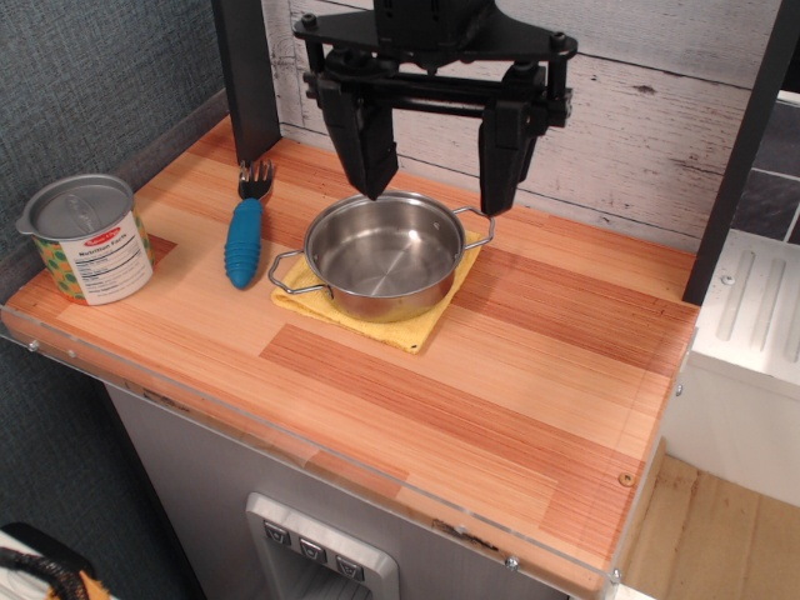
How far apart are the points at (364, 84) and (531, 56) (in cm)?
6.5
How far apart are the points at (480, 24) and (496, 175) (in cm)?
5.3
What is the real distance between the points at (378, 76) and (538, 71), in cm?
6.1
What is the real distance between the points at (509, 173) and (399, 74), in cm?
5.5
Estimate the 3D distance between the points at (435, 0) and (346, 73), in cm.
5.1
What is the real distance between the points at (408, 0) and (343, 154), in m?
0.07
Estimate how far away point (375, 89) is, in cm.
28.1
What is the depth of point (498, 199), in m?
0.29
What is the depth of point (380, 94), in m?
0.28
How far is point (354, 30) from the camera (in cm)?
27.2
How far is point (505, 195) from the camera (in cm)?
28.4
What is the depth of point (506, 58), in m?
0.25
